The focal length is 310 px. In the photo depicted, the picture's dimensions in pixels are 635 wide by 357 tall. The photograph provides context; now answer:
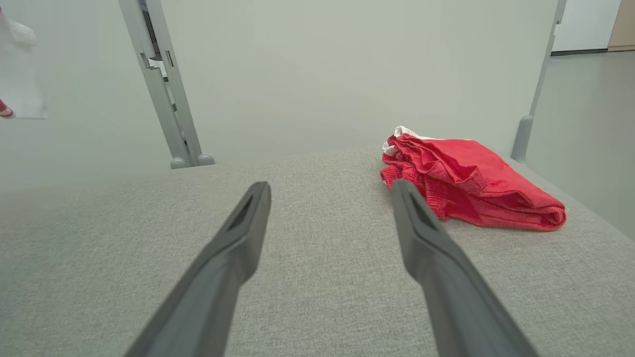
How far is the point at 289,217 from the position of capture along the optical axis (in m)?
0.34

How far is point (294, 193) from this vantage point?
1.233ft

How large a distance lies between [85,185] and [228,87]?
0.39 m

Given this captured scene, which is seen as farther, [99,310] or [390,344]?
[99,310]

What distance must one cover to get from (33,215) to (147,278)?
23.3cm

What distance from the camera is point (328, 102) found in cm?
78.4

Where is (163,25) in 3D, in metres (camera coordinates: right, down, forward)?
(-0.334, -0.332, 0.644)

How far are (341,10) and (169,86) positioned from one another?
438 millimetres

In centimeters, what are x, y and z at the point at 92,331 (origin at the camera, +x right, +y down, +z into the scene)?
(-17.1, 11.7, 23.2)

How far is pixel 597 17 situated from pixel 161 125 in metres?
4.03

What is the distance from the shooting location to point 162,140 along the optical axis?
770 mm

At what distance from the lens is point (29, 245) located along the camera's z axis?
320 mm

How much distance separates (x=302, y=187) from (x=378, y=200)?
0.10m

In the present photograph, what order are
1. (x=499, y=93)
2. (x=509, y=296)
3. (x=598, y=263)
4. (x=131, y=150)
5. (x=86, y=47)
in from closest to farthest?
(x=509, y=296), (x=598, y=263), (x=86, y=47), (x=131, y=150), (x=499, y=93)

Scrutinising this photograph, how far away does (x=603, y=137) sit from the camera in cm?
157.5

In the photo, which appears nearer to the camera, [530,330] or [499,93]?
[530,330]

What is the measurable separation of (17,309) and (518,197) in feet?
1.50

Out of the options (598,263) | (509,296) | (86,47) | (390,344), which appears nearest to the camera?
(390,344)

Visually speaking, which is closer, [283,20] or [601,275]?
[601,275]

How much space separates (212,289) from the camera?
70mm

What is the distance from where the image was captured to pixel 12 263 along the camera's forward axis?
29.8 centimetres

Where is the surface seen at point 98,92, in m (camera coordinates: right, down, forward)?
(-0.507, -0.199, 0.690)

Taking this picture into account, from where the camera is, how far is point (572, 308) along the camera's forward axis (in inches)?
9.10
